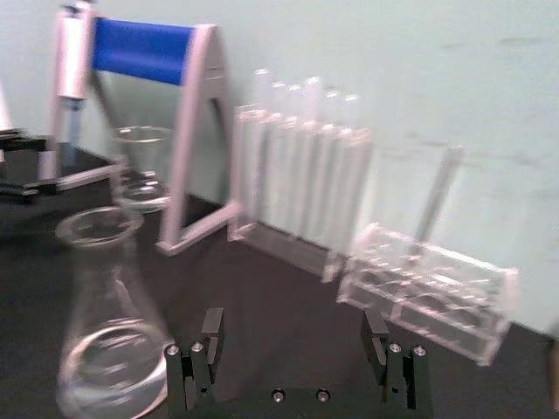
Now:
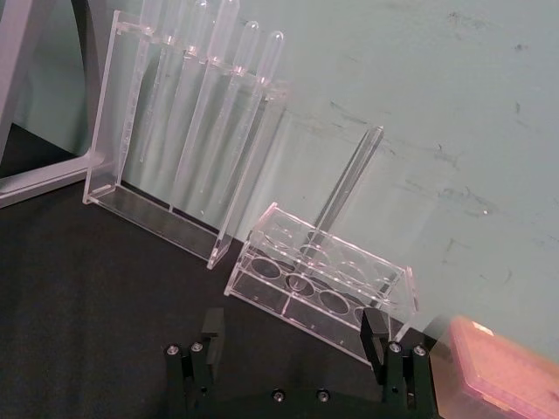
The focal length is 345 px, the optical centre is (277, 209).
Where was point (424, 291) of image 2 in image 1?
[538, 291]
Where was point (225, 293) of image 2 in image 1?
[337, 301]
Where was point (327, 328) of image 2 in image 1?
[434, 328]
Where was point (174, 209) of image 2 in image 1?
[296, 237]
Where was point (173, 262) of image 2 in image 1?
[299, 279]
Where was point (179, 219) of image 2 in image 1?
[300, 245]
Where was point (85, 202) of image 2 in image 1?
[229, 239]
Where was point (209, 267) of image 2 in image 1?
[324, 281]
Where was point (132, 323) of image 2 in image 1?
[274, 323]
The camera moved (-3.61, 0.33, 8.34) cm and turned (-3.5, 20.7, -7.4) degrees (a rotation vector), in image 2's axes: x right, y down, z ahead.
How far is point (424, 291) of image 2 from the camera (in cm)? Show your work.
Match in image 1: (538, 291)
Lens distortion: small
Without the rotation = (538, 291) rotated by (3.5, -20.7, 7.4) degrees = (368, 277)
Parallax in x = 368 - 424 = -56 px
Pixels from centre = 368 - 277 = 91 px
Depth = (focal length · move right - pixels from centre · move ahead) / parallax = (345 · (-3.61) - 91 · 8.34) / (-56) = (-1245.45 - 758.94) / (-56) = -2004.39 / (-56) = 35.8 cm
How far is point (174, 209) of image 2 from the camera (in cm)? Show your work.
Match in image 1: (296, 237)
Lens distortion: small
Without the rotation = (296, 237) rotated by (3.5, -20.7, 7.4) degrees = (166, 210)
Parallax in x = 166 - 174 = -8 px, too small to triangulate
Depth ≈ 41.3 cm
